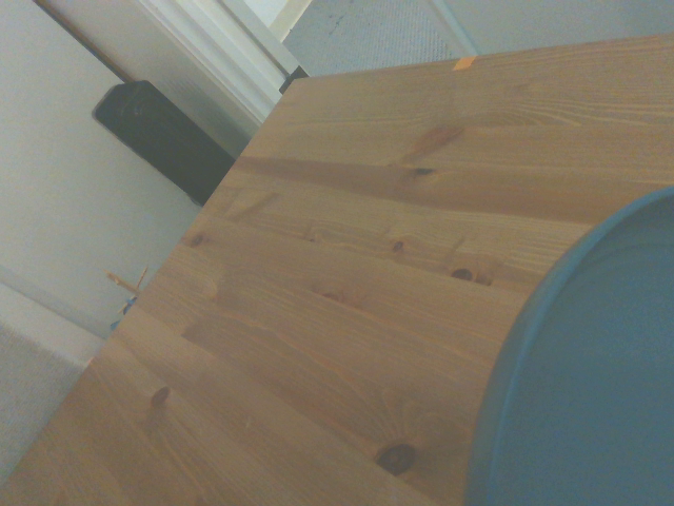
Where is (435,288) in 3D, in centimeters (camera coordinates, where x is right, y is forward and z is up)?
(7.4, 46.2, -2.0)

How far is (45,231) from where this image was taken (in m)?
2.318

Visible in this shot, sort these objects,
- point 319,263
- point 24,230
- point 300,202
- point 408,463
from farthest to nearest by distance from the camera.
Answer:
point 24,230, point 300,202, point 319,263, point 408,463

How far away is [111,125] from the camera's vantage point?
2.070 metres

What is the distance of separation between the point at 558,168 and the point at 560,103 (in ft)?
0.221

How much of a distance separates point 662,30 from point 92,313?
218.5 cm

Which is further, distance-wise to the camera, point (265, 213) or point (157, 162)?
point (157, 162)

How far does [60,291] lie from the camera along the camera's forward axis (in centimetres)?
238.8

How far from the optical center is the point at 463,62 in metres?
0.613

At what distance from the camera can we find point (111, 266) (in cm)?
248.1

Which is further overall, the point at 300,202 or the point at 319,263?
the point at 300,202

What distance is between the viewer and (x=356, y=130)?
0.675 m

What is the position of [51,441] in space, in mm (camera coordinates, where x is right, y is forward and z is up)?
(-315, 715, -201)

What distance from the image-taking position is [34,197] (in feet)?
7.448

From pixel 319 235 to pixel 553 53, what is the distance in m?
0.256

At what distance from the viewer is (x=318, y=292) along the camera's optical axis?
55.2 cm

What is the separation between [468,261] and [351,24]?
2.738 m

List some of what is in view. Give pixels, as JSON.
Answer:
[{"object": "plate", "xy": [590, 390]}]
